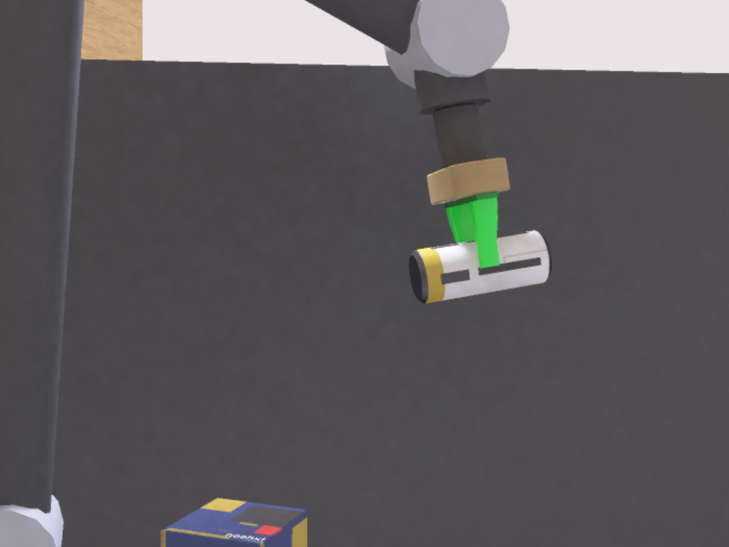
The distance from the camera to pixel [64, 331] minus the distance to the can at [466, 273] comes out to 16.2 cm.
Of pixel [76, 14] and pixel [587, 290], the lower depth value goes to pixel [76, 14].
From where the picture was taken, pixel [432, 9] is about 81.8 cm away.
The camera sees pixel [438, 137] at a depth of 87.0 cm.
The 3D distance between pixel [76, 14] and the can at [466, 273] comes to 41.7 cm.
